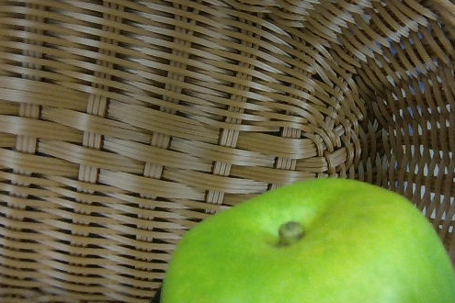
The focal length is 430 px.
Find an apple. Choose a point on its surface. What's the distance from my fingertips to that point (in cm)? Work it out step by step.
Where the fingertips would meet: at (302, 282), depth ≈ 16.0 cm
Apple: at (327, 262), depth ≈ 12.0 cm
Ahead = object depth - fingertip depth = 12.0 - 16.0 = -4.0 cm
Right of the fingertips ≈ 0.4 cm
Down from the fingertips ≈ -2.0 cm
Total distance = √(ahead² + right² + down²) = √((-4.0)² + 0.4² + (-2.0)²) = 4.5 cm
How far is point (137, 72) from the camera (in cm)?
21.4
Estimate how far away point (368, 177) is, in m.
0.251
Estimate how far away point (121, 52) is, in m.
0.212
